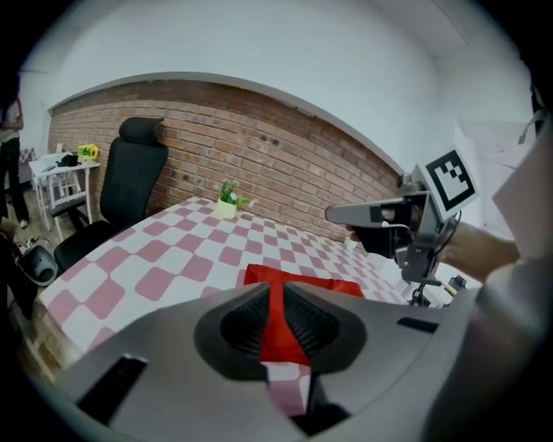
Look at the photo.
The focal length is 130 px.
Q1. depth check: the small potted plant seen at (228, 198) vs the brick wall seen at (285, 154), which is farther
A1. The brick wall

Q2. Checking: how far is the point at (164, 249) from my camera right now? [mm]
A2. 288 millimeters

Q3. The point at (385, 173) and the point at (248, 104): which is further from the camera?
A3. The point at (385, 173)

Q4. Given the point at (341, 115) and the point at (374, 149), return the one farther from the camera.
A4. The point at (374, 149)

Q5. In terms of distance from the camera, by what margin does the point at (222, 110) exceed the point at (363, 214)? [mm]
A5. 429 millimeters

Q6. Tell me the distance between the point at (374, 149) and the brick wall seen at (285, 154). [mm]
A6. 554 millimeters

Q7. Give me the direct distance from the small potted plant seen at (228, 198) to the point at (248, 104). [mm]
A7. 548 millimeters

